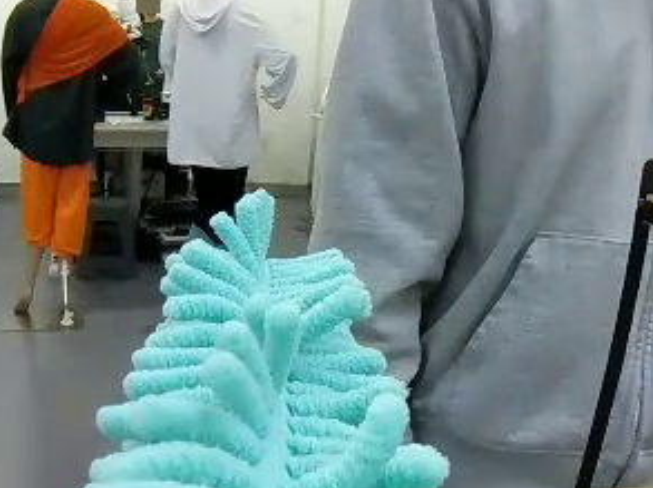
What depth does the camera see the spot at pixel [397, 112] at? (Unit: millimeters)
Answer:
586 millimeters
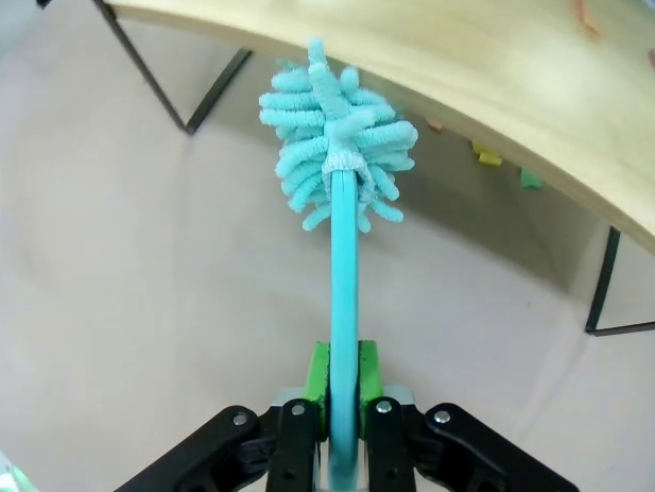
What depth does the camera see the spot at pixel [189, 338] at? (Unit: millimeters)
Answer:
285 millimeters
